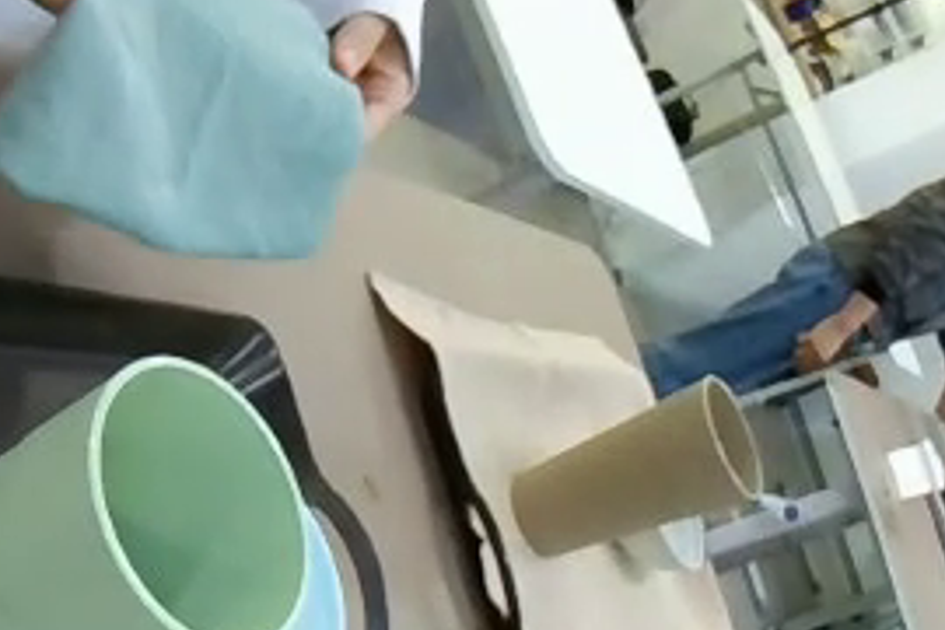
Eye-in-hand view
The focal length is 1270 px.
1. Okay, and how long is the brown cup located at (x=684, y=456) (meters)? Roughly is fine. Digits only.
0.17
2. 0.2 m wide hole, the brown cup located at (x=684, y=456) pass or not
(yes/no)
Yes.
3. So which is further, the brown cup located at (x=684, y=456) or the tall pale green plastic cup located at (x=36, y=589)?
brown cup
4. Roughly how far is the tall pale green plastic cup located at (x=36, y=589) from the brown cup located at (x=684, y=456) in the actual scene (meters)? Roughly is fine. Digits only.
0.55
